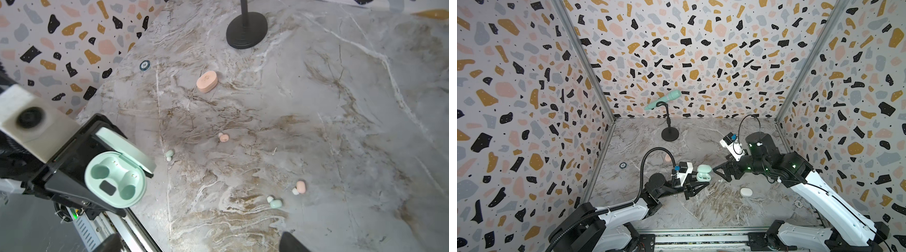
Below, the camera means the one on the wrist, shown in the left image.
Prompt: Along the gripper's pointing direction, would the pink earbud at 224,137 lie beyond a 200 mm advance?
a. No
b. Yes
Response: b. Yes

Prompt: By how much, and which way, is the charging case at 116,180 off to the side of the gripper?
a. left 78 mm
b. right 78 mm
Response: a. left 78 mm

Prompt: Compute the distance from the fingertips to the mint earbud at 170,154.
a. 245 mm
b. 353 mm
Response: b. 353 mm

Prompt: Is the pink earbud at 224,137 right of the gripper or left of it?
a. left
b. right
Response: b. right

